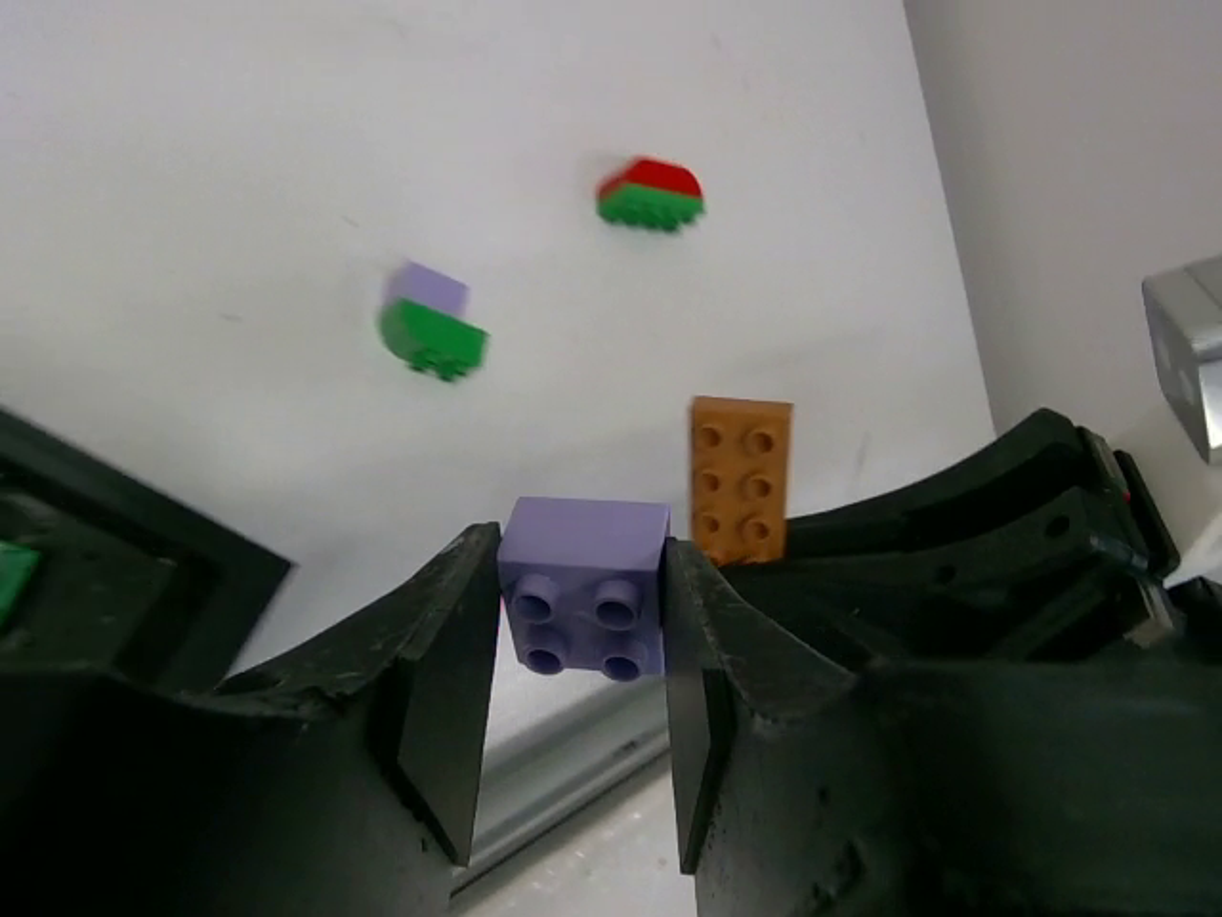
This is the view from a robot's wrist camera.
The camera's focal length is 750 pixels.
Planning a pinch grasp on the brown lego near (739, 438): how wide is it? No need to be exact.
29 millimeters
Along its longest axis, how long is the green lego near (426, 339)? No need to be exact.
52 millimeters
which is deeper the lilac brick near (579, 562) or the brown lego near (739, 438)
the brown lego
